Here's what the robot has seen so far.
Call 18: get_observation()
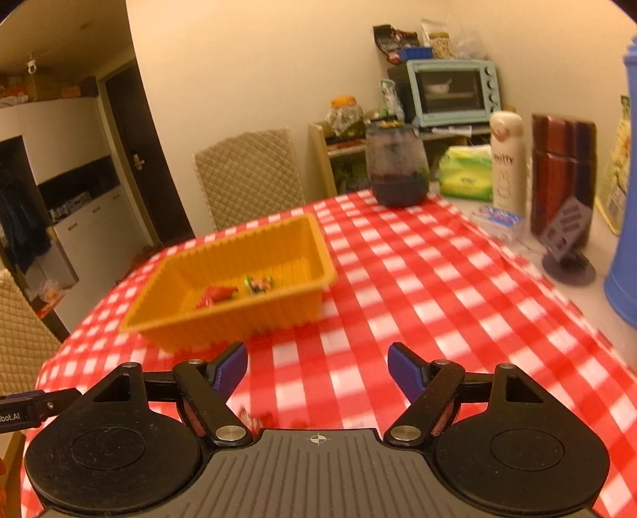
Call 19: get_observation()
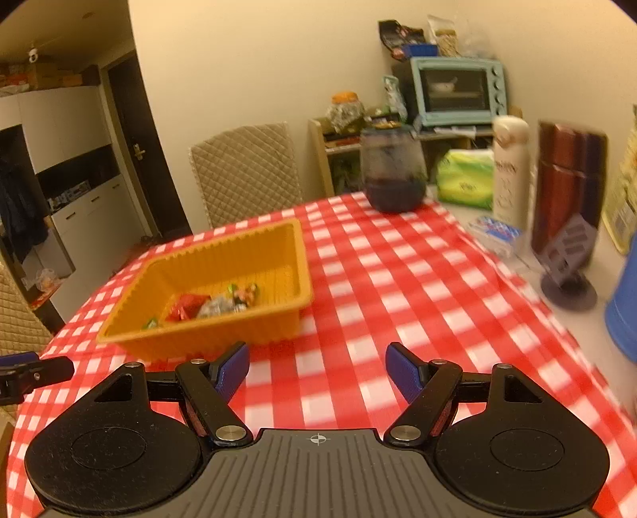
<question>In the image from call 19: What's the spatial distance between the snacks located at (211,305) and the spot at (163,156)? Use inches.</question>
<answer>About 120.4 in</answer>
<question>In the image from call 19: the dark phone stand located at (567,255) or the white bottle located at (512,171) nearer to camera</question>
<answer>The dark phone stand</answer>
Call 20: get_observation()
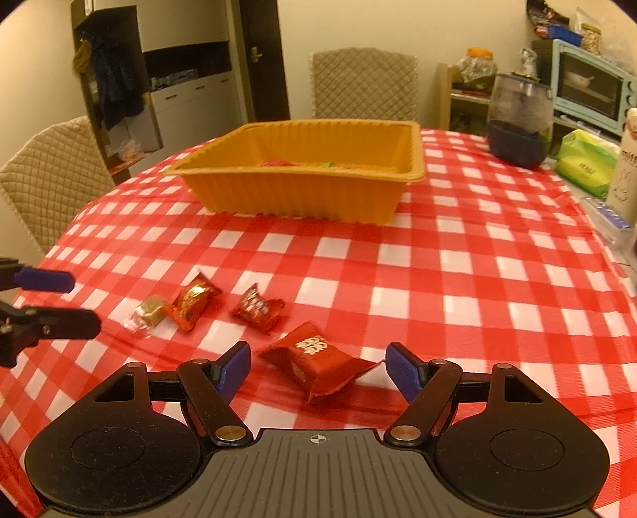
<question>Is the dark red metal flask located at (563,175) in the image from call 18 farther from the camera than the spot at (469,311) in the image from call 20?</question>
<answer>Yes</answer>
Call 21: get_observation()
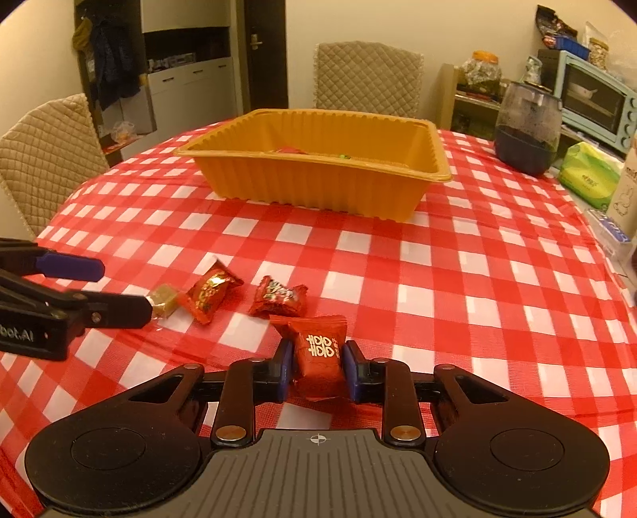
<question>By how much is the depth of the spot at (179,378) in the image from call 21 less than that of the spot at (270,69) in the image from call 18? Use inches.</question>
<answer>42.7 in</answer>
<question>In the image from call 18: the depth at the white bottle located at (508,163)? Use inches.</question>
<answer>About 15.8 in</answer>
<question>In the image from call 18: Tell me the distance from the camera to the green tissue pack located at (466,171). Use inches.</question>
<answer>About 21.4 in</answer>
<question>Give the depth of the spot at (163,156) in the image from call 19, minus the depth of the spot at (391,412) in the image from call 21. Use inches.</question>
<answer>103.4 in</answer>
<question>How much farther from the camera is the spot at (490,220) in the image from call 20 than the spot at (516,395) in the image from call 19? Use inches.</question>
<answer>8.4 in</answer>
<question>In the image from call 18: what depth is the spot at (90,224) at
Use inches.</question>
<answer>About 80.8 in</answer>
